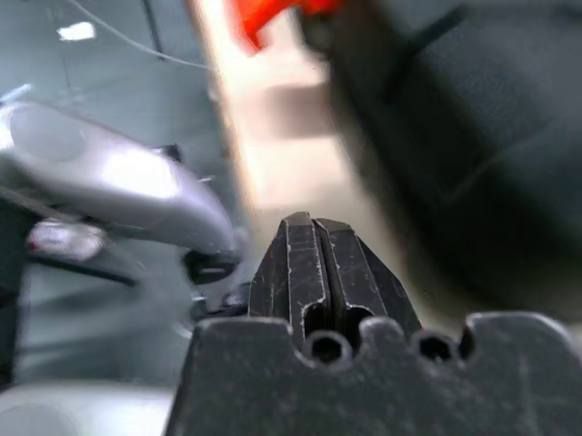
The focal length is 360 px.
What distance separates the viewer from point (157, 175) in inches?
13.99

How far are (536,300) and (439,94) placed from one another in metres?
0.06

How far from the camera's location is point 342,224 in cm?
9.2

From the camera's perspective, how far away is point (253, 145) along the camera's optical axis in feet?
0.47

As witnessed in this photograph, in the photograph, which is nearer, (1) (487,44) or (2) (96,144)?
(1) (487,44)

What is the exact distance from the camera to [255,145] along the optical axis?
144 mm

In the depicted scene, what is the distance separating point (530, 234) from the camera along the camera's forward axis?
0.269 feet

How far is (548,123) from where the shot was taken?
0.08 metres

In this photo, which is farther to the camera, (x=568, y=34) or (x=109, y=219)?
(x=109, y=219)

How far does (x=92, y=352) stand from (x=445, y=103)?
0.93 metres

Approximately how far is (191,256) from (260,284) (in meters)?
0.43

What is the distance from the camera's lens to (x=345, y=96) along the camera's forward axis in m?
0.15

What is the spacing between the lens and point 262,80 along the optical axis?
16.0 centimetres

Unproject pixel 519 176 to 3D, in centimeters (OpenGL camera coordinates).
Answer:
(5.3, 0.9, -8.1)

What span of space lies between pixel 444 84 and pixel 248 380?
3.36 inches

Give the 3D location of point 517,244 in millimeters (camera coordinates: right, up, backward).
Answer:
(56, -7, -86)

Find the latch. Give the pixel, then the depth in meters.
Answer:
(257, 13), 0.113 meters

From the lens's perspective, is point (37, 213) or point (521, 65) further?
point (37, 213)
